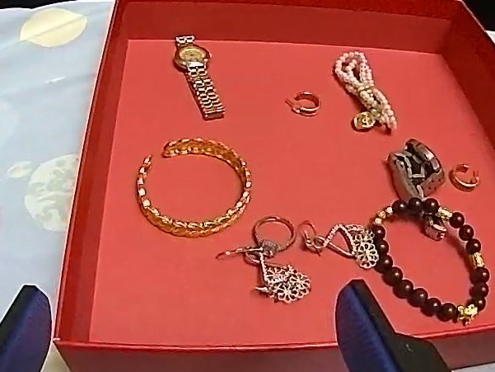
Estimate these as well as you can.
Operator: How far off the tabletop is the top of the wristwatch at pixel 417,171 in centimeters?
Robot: 1.7
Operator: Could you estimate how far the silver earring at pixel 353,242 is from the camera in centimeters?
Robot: 23.5
